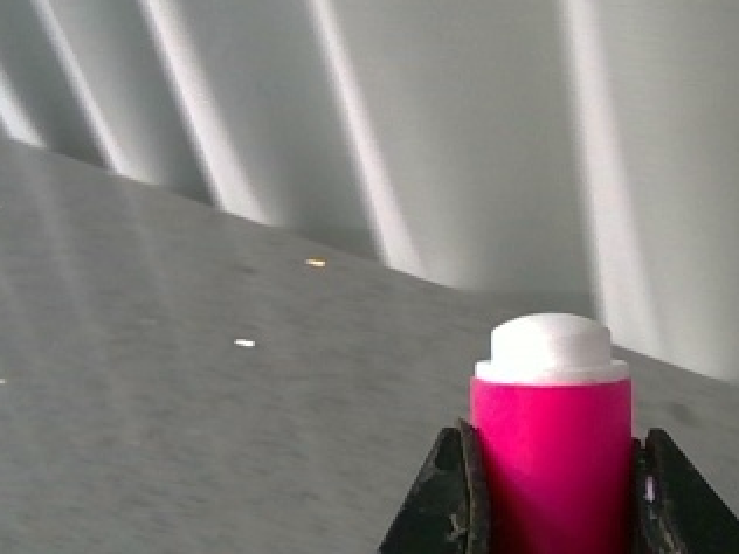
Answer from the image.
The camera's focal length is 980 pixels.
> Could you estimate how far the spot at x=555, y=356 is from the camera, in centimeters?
9.1 centimeters.
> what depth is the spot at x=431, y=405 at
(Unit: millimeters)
It's about 465 millimeters away.
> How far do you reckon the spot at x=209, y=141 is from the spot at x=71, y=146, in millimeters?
Close to 209 millimeters.
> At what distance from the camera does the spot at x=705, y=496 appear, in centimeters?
8.2 centimeters, roughly.
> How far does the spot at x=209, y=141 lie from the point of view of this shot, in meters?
About 0.626 meters from the camera.
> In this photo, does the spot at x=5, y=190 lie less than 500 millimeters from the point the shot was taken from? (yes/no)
No.
